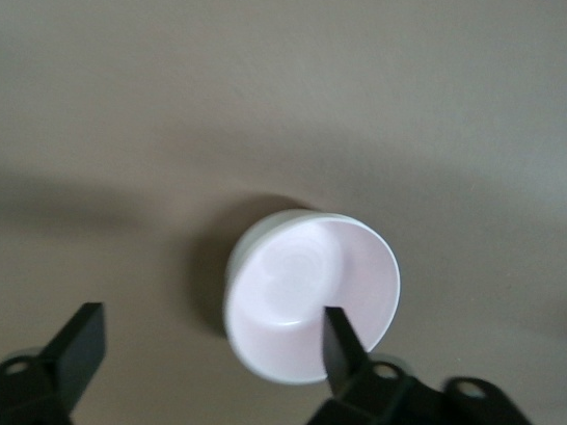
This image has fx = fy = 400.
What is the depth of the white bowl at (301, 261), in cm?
26.1
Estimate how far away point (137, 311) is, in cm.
28.9
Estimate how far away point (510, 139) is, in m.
0.319
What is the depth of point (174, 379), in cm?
30.8
